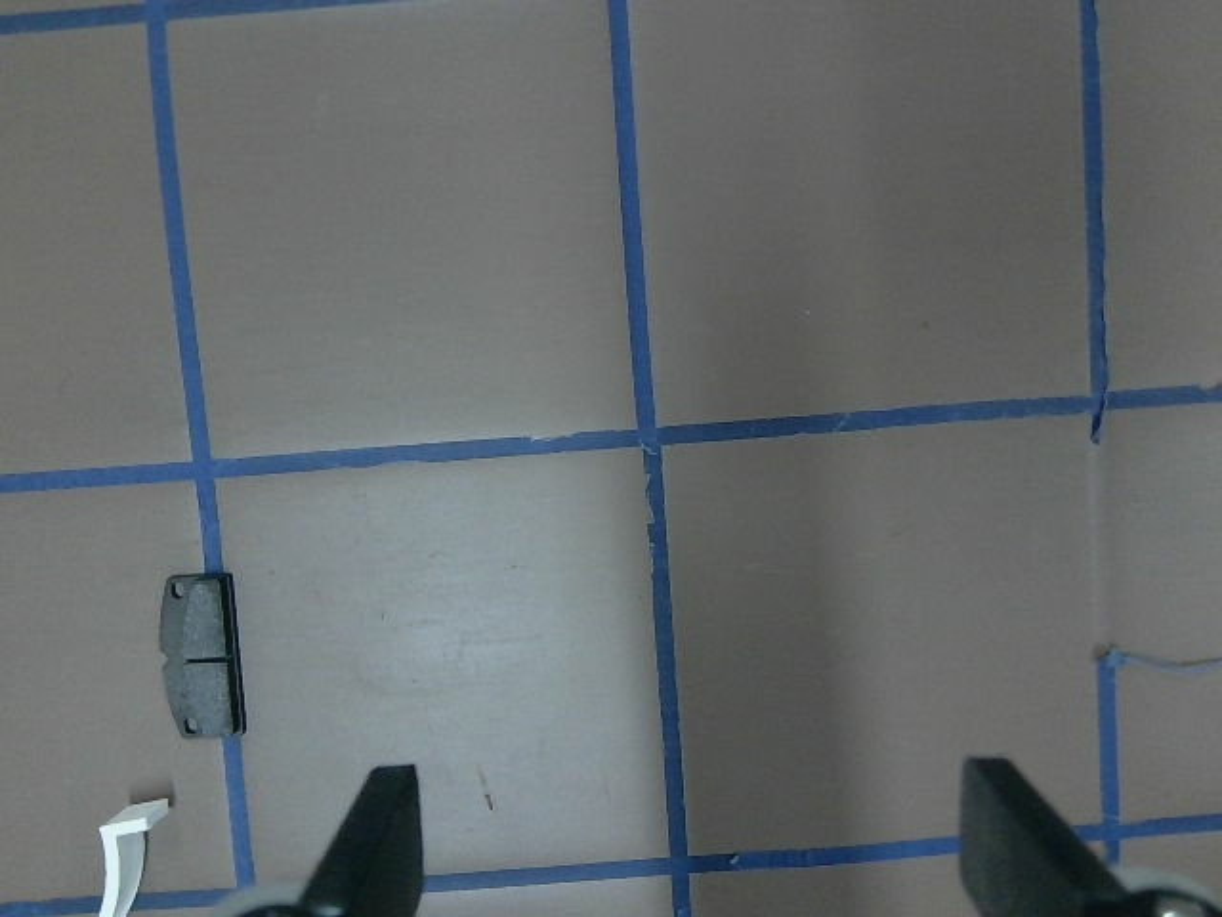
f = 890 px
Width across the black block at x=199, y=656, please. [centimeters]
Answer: 4.2 cm
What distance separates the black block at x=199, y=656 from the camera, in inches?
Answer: 18.6 in
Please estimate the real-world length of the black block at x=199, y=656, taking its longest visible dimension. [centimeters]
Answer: 9.0 cm
